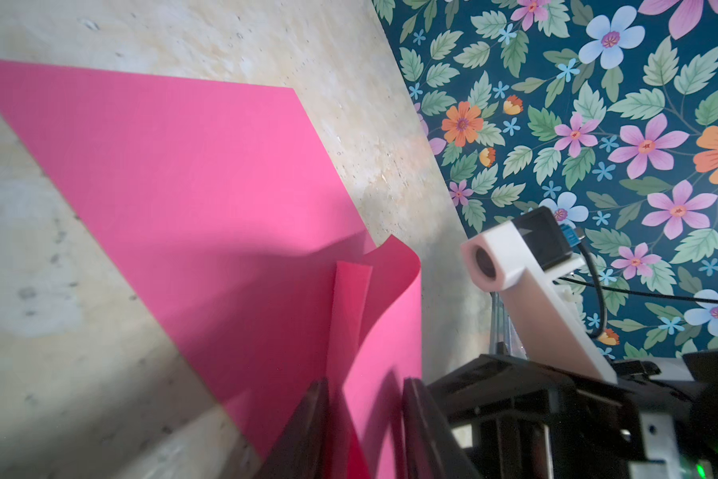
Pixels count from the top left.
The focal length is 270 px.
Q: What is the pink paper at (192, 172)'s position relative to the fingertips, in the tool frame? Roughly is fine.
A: 7 centimetres to the left, then 6 centimetres up, then 4 centimetres forward
